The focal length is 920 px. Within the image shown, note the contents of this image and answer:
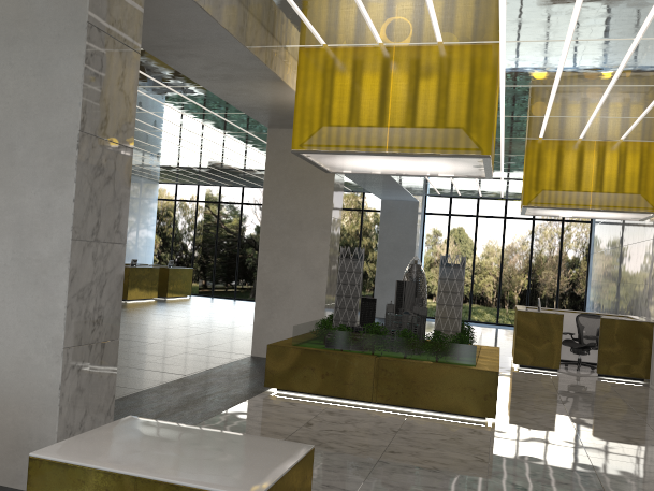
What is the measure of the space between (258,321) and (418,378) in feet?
22.4

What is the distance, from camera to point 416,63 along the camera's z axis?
15.6m

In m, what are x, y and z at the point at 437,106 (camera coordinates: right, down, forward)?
(1.66, -2.19, 15.49)

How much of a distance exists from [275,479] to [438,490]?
5.79 metres

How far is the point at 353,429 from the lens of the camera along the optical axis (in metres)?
13.6

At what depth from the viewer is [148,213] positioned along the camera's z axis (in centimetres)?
4779

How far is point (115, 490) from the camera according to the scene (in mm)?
4736

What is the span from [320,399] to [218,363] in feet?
13.3

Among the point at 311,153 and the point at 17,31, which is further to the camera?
the point at 311,153

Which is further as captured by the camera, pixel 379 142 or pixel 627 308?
pixel 627 308

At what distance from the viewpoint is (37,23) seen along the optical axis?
8212mm

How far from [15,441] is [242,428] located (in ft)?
15.8

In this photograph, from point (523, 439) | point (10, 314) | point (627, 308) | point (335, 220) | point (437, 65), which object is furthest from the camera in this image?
point (627, 308)

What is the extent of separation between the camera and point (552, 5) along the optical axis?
1321cm

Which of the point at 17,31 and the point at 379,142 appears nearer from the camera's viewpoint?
the point at 17,31

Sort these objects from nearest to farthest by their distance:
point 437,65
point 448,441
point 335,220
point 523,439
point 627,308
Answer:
point 448,441, point 523,439, point 437,65, point 335,220, point 627,308

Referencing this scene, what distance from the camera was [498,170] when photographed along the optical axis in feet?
111

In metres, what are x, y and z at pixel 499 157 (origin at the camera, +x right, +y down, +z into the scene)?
(4.99, -2.67, 30.22)

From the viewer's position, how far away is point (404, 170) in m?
18.1

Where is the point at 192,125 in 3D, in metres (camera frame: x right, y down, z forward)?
(-3.69, -3.40, 25.86)

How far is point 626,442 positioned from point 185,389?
6.64m

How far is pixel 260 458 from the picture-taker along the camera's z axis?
217 inches

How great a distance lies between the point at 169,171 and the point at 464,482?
32128 mm
